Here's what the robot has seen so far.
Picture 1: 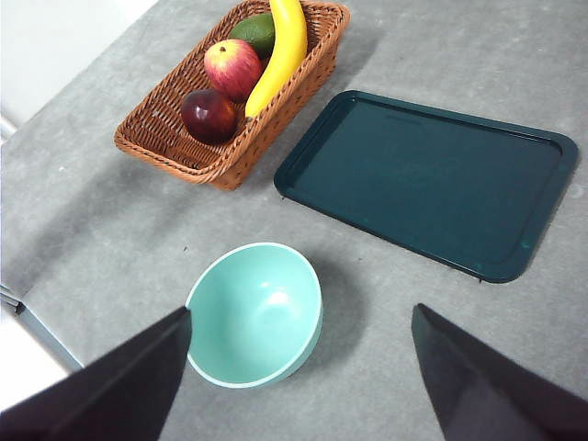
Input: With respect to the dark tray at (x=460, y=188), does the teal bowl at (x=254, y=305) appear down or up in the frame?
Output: down
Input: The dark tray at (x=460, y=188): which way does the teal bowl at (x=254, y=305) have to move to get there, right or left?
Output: right
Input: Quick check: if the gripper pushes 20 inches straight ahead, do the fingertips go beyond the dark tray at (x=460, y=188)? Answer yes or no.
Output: yes
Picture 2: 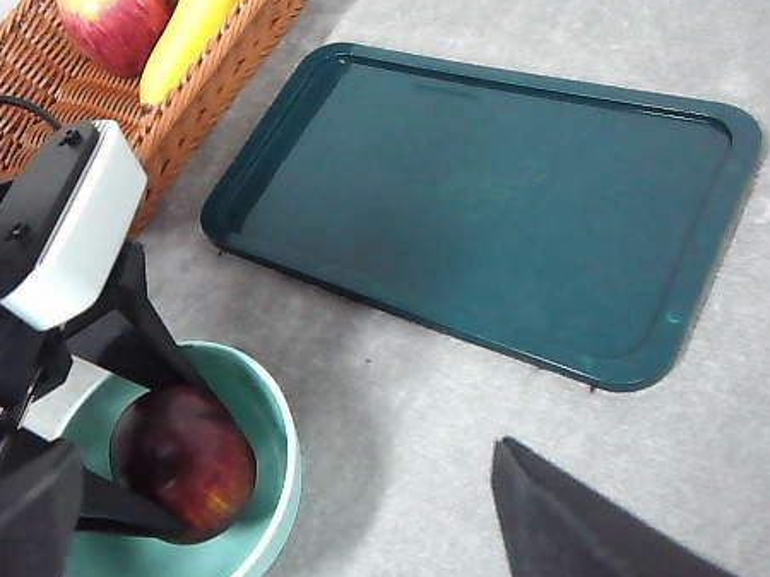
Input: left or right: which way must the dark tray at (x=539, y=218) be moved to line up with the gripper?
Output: left
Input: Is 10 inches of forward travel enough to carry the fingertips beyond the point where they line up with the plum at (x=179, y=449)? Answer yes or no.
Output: yes
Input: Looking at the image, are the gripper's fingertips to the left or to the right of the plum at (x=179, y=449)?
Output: right
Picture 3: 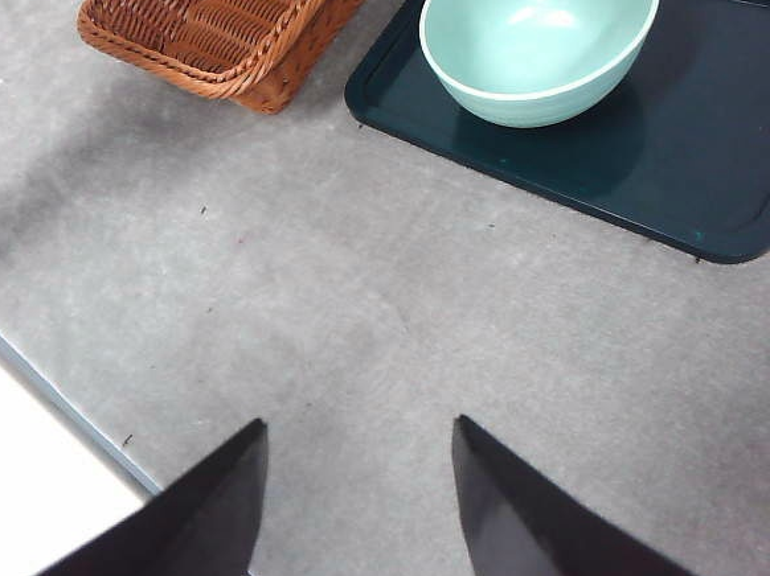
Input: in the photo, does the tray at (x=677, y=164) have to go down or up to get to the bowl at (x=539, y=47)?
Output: up
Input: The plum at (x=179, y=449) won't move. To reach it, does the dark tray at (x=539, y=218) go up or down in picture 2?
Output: down
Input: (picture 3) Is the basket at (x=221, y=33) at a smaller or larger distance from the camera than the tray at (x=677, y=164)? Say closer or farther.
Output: farther
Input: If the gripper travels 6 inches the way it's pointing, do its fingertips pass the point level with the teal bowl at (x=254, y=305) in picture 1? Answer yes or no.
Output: no
